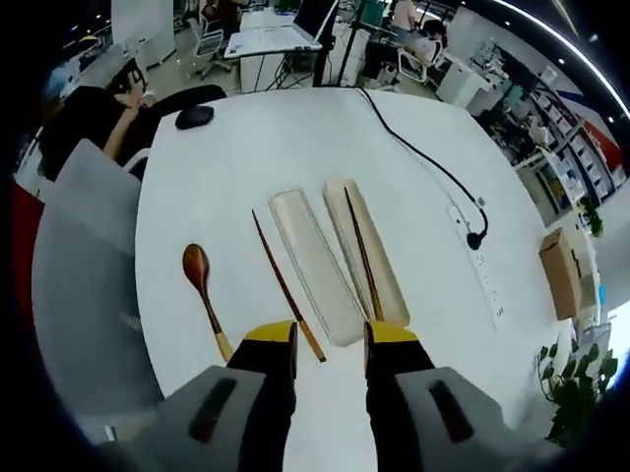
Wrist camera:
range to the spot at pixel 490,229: 378 mm
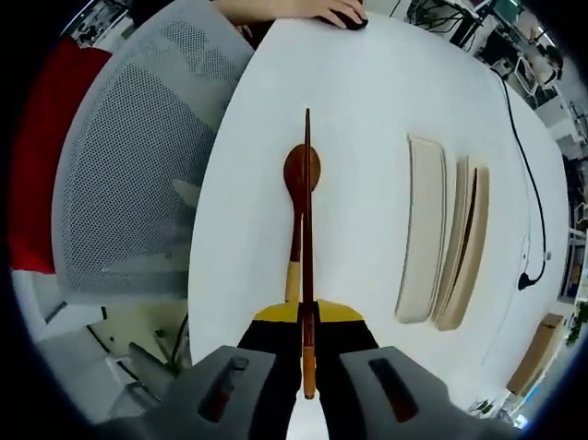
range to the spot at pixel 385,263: 202 mm
